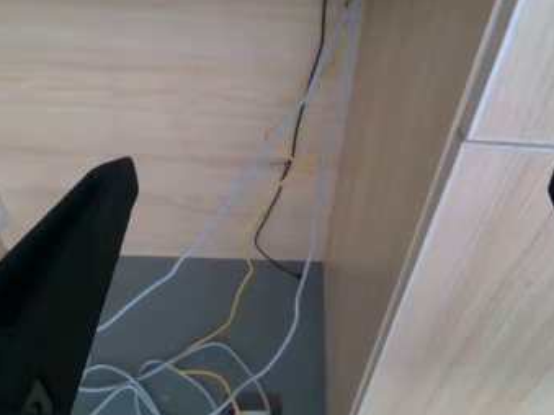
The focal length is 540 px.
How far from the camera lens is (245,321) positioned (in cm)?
119.4

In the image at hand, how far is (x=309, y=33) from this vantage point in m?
0.867

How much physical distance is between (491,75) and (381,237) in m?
0.313

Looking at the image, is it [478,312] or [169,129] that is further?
[169,129]

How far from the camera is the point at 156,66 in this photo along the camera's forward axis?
0.929 m

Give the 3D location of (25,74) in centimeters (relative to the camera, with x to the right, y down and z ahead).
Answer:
(-42.2, -22.4, 95.5)

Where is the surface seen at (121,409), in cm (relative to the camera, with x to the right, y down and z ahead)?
(-29.8, 39.6, 109.8)

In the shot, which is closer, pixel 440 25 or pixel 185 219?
pixel 440 25

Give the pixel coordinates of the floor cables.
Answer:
(227, 366)

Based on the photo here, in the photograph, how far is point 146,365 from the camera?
114.4 cm

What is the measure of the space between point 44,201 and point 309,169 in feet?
1.865

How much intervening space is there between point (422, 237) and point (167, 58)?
60.7 centimetres

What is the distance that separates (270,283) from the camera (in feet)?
4.081

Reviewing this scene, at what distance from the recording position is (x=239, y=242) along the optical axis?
1262 millimetres

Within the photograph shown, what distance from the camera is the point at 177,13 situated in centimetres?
85.9

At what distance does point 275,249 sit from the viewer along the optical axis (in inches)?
49.55

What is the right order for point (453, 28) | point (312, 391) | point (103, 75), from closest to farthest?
point (453, 28), point (103, 75), point (312, 391)

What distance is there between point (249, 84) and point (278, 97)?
0.057m
